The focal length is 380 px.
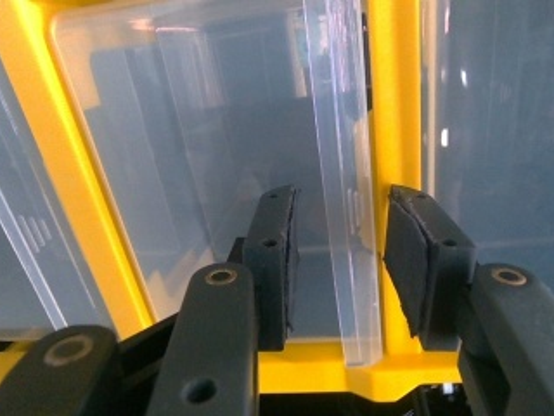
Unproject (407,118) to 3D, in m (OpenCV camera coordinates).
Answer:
(0.034, -0.023, 0.094)

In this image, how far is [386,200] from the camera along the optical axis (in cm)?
9.9

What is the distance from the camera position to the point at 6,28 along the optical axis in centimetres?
9.9

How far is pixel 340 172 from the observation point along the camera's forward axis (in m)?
0.098

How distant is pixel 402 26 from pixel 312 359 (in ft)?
0.348

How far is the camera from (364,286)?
0.331ft

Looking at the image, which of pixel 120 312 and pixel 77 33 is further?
pixel 120 312

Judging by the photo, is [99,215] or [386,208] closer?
[386,208]

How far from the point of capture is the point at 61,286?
130 mm

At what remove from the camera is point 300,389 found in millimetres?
133

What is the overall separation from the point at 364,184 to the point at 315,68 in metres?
0.032

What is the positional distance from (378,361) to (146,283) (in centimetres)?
8.0

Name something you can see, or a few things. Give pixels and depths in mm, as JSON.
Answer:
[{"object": "yellow frame bar", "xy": [392, 89], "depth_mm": 92}]

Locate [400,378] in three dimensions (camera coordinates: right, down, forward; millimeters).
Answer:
(39, 54, 116)

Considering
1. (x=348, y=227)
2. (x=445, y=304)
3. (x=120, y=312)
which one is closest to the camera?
(x=445, y=304)

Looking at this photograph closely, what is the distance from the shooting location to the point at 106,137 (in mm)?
109

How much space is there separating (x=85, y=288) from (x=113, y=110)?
6.6 cm

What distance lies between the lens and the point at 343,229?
0.092 metres
